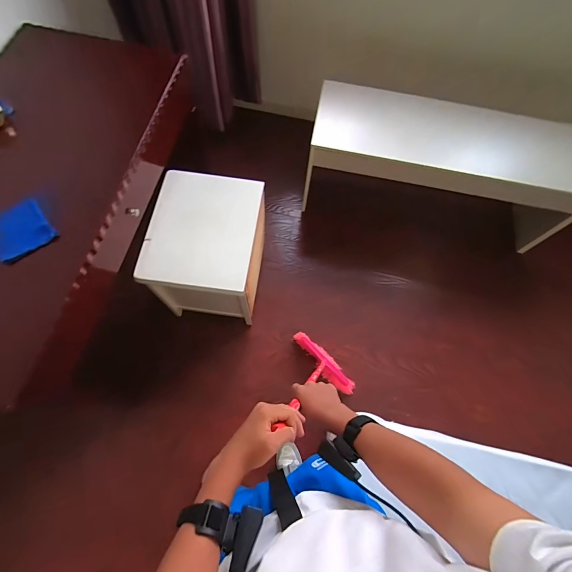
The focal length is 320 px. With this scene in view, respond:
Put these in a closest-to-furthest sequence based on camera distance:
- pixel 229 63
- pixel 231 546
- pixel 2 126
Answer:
pixel 231 546, pixel 2 126, pixel 229 63

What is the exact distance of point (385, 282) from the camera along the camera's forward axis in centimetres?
159.3

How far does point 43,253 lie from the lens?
1245 mm

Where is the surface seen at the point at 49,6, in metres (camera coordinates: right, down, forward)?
(-0.980, -1.160, 1.335)

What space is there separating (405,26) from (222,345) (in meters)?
1.706

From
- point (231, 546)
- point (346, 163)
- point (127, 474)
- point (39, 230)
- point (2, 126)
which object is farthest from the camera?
point (346, 163)

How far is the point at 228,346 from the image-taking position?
1.420 m

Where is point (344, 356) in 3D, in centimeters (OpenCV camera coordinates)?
(27.9, 33.8, 153.6)

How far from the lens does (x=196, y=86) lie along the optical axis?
1.577 metres

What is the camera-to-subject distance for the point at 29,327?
1.252 m

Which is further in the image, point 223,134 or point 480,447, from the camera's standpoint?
point 223,134

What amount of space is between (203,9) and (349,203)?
1.055 meters

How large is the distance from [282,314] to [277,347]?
212 millimetres

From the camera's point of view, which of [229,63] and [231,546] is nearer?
[231,546]

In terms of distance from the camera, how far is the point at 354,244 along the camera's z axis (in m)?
1.745

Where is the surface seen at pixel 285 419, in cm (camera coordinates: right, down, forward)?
(-0.1, 20.3, 48.7)

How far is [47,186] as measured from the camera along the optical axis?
121.4 cm

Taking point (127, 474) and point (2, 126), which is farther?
point (127, 474)

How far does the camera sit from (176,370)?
1.405 metres

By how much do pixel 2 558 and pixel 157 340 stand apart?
3.080ft

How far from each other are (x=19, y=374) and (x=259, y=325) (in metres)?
0.958

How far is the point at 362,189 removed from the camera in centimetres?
159.7

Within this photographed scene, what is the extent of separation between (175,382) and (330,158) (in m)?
1.260
